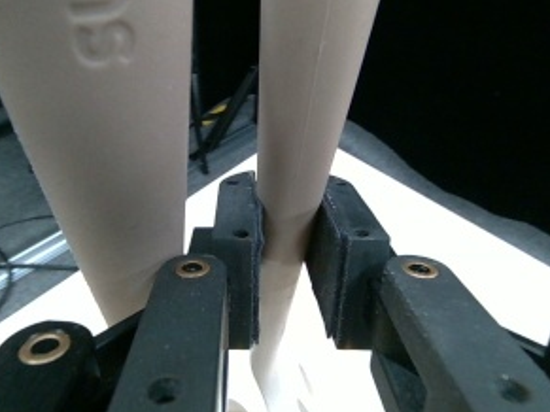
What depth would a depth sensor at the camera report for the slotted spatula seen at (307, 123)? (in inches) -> 3.1 inches
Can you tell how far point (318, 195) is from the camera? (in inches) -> 3.7 inches
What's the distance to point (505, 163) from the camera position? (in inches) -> 50.2 inches
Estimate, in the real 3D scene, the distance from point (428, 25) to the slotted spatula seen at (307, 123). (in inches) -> 50.8 inches
